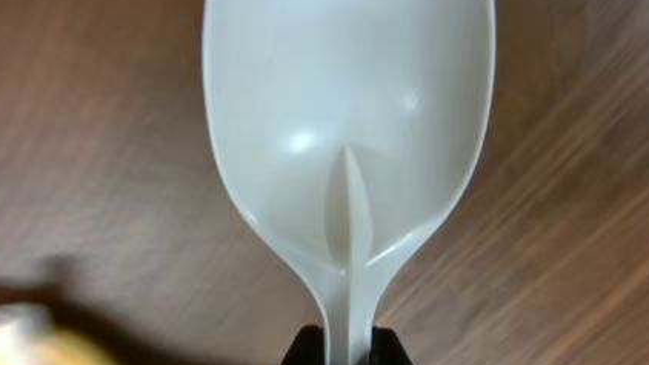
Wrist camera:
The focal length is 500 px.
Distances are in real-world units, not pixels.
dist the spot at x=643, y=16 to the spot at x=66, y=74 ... 12.0 cm.
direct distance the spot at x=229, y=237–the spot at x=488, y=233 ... 6.2 cm.
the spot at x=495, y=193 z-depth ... 11.3 cm.
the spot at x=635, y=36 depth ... 9.8 cm.
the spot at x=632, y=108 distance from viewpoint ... 10.4 cm.
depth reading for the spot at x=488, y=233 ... 11.8 cm.
